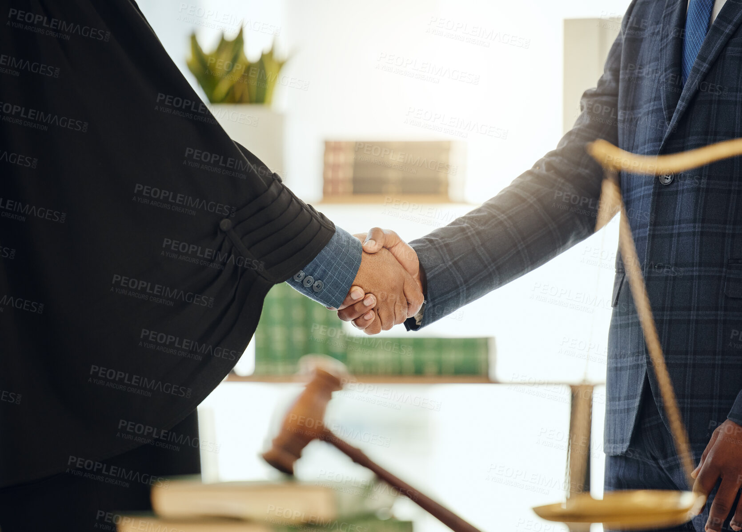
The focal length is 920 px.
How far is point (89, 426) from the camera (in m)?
0.832
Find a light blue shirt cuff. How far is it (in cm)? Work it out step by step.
Location: (331, 270)
Opposite edges: (309, 298), (355, 238)
Span in pixels = √((355 − 309)² + (298 − 238)²) = 76 px
Actual span ≈ 8.4 cm
Depth = focal length × actual span / span in pixels = 920 × 8.4 / 76 = 101.7 cm
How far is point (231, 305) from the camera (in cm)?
87.9
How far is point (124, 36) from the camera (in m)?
0.862
